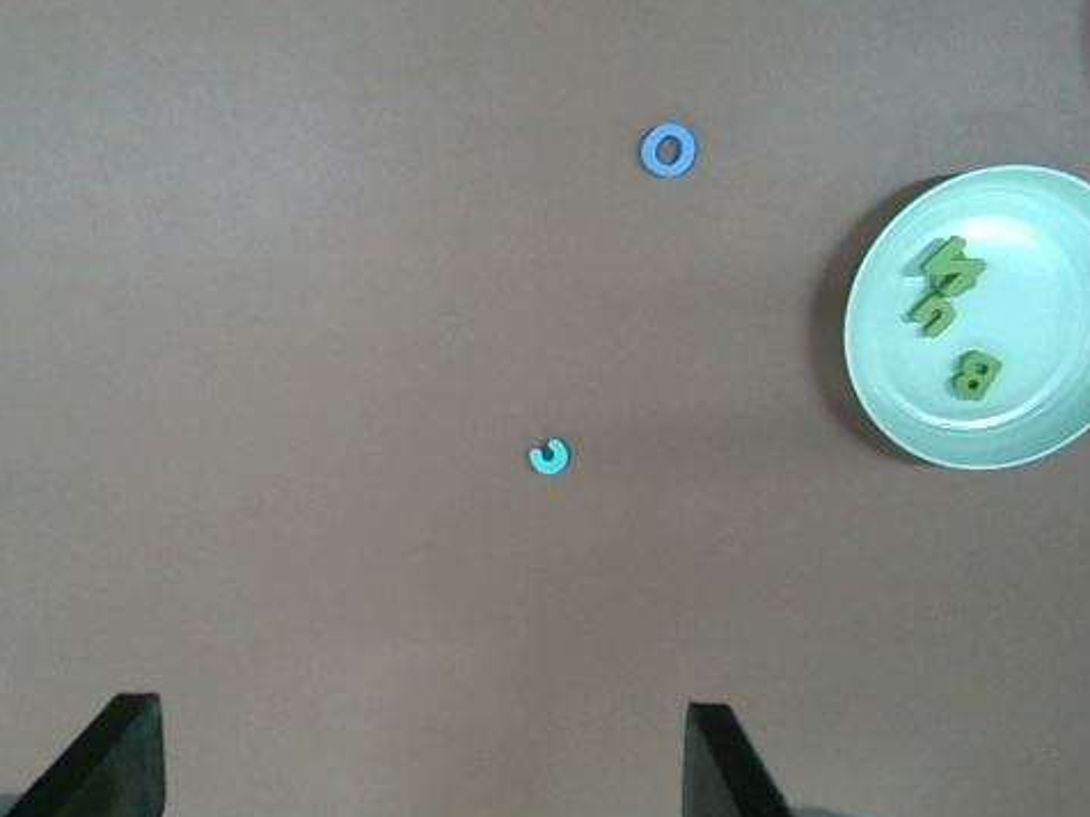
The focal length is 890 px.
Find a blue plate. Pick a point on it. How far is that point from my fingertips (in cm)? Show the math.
Where the fingertips would meet: at (425, 745), depth: about 16.4 cm
Blue plate: at (1031, 355), depth: about 59.6 cm
Forward = object depth - fingertip depth = 59.6 - 16.4 = 43.2 cm
Right of the fingertips: about 38.3 cm
Down from the fingertips: about -9.9 cm
Total distance = sqrt(forward^2 + right^2 + down^2) = sqrt(43.2^2 + 38.3^2 + (-9.9)^2) = 58.6 cm
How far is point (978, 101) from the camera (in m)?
0.565
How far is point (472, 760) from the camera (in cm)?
67.6
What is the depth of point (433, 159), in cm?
57.8
